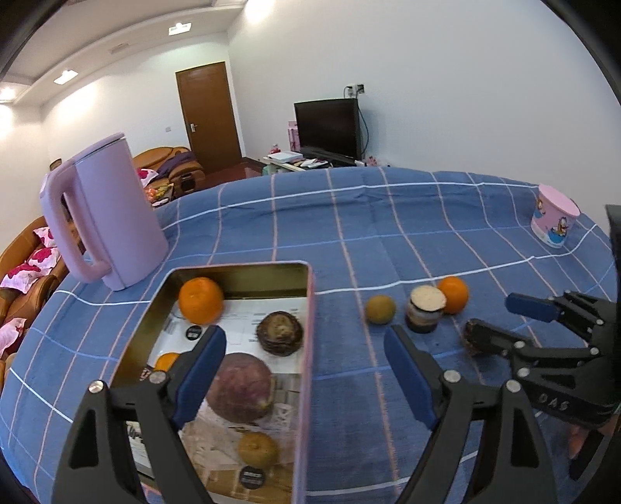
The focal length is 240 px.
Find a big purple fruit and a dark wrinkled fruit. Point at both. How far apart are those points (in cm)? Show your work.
Big purple fruit: at (241, 391), depth ~ 12.2 cm
Dark wrinkled fruit: at (279, 333), depth ~ 17.7 cm
Offset in the image plane ~ 2.8 cm
Depth offset = 17.7 - 12.2 = 5.5 cm
Total distance = sqrt(offset in the image plane**2 + depth offset**2) = sqrt(2.8**2 + 5.5**2) = 6.2 cm
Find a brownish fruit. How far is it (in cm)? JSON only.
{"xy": [258, 449], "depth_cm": 10.8}
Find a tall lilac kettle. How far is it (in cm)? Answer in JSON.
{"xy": [105, 217], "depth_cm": 22.8}
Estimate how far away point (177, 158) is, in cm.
280.0
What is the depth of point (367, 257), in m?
0.275
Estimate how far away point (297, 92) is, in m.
1.883
